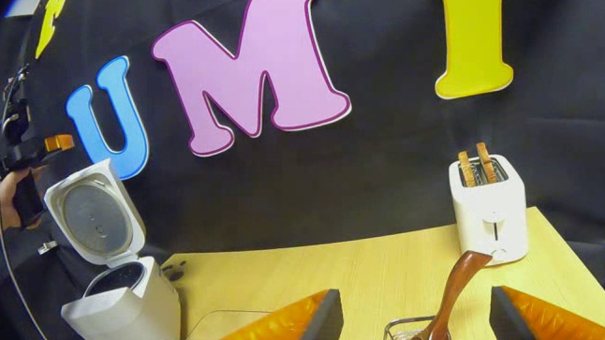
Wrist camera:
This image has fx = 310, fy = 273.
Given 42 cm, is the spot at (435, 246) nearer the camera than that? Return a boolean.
false

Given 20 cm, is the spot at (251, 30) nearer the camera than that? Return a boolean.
false

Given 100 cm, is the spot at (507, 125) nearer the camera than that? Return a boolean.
true

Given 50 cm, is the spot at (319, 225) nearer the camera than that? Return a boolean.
false

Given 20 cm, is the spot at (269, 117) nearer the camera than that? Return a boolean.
false

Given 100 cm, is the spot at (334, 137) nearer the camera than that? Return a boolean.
true

